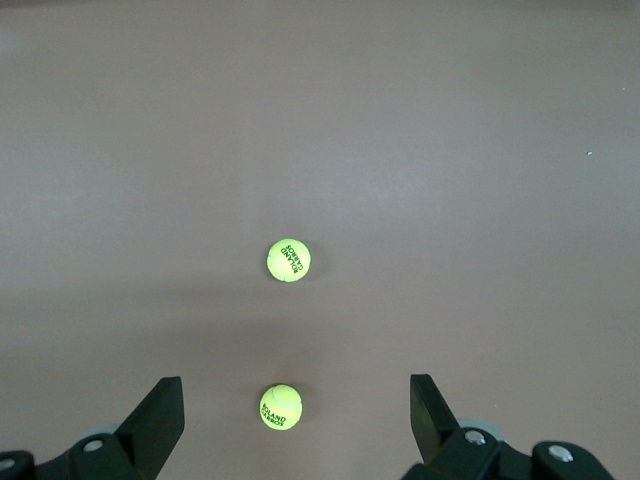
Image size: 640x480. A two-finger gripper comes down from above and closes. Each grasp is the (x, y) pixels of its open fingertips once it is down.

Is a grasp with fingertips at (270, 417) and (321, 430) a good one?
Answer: No

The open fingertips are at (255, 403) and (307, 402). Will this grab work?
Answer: Yes

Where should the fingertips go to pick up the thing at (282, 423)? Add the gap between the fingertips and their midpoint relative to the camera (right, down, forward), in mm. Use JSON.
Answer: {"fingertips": [[255, 399], [307, 409]], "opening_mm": 88, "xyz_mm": [-67, 268, 635]}

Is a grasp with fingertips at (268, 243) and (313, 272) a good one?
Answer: Yes

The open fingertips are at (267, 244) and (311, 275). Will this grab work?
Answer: Yes

